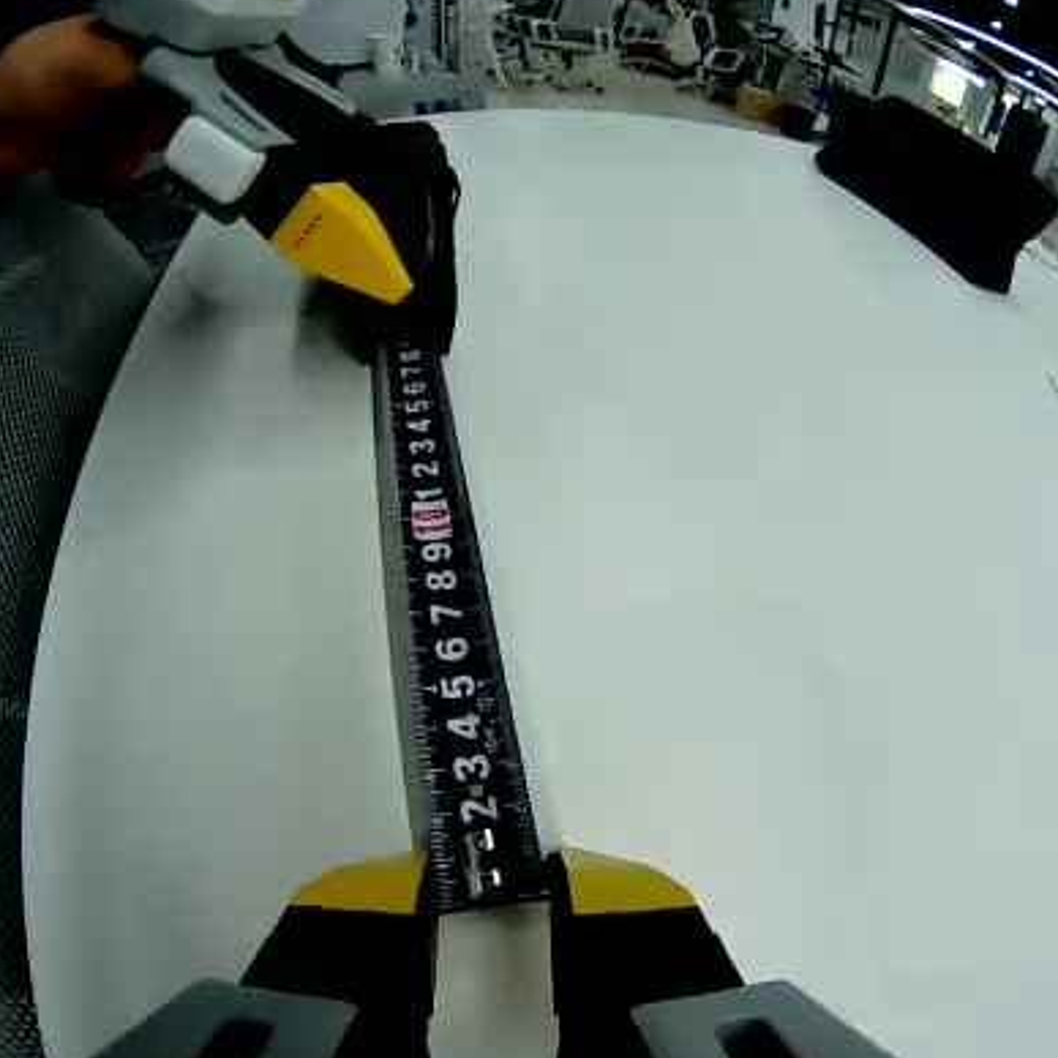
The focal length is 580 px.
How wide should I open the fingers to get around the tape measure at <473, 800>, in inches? Approximately 1.0in.
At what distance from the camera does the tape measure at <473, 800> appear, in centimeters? The depth is 12.2cm.
